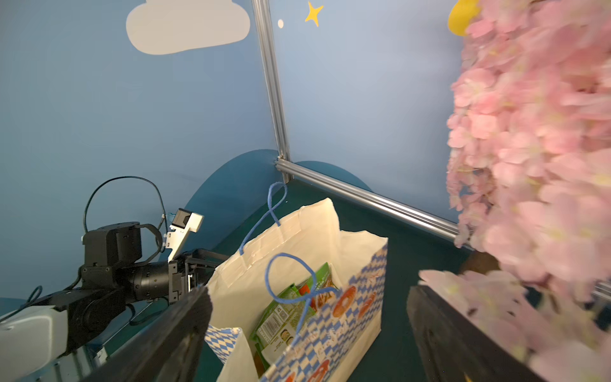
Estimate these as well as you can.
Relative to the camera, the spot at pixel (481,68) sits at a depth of 22.1 centimeters.
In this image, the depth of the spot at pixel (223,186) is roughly 70.5 centimeters.
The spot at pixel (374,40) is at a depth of 49.3 centimeters.
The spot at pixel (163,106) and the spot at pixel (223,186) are 27.7 centimeters apart.
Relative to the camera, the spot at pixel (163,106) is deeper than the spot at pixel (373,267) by 19.3 centimeters.
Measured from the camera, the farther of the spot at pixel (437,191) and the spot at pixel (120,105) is the spot at pixel (437,191).
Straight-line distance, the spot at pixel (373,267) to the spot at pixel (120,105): 57.2 centimeters.
